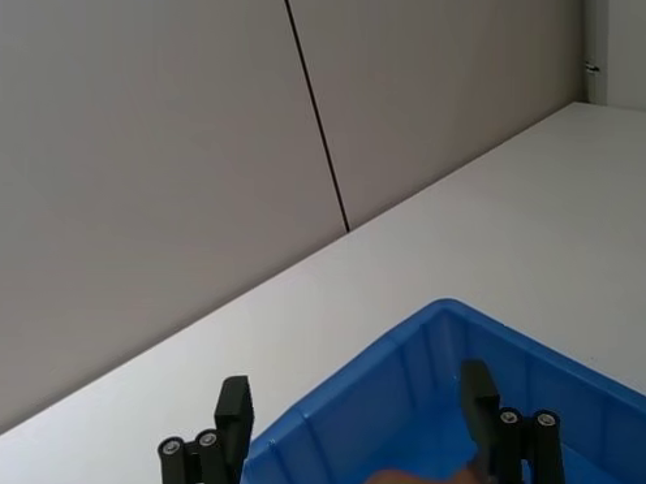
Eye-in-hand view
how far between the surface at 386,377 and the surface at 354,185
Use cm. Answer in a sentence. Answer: The real-world distance between the surface at 386,377 and the surface at 354,185 is approximately 29.8 centimetres.
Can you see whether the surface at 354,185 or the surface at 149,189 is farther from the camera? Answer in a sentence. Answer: Seen from the camera, of the surface at 354,185 and the surface at 149,189 the further one is the surface at 354,185.
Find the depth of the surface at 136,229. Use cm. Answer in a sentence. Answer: The surface at 136,229 sits 45.9 centimetres from the camera.
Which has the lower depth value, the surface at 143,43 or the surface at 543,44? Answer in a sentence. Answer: Between the surface at 143,43 and the surface at 543,44, the one closer to the camera is the surface at 143,43.
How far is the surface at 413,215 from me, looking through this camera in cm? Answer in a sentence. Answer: Measured from the camera, the surface at 413,215 is 58.0 centimetres away.
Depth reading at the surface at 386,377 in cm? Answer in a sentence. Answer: From the viewpoint of this photo, the surface at 386,377 is 32.1 centimetres away.
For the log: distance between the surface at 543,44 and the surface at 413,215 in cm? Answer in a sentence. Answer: The direct distance between the surface at 543,44 and the surface at 413,215 works out to 32.0 centimetres.
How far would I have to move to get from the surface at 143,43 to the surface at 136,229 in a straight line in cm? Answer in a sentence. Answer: The 3D distance between the surface at 143,43 and the surface at 136,229 comes to 15.9 centimetres.
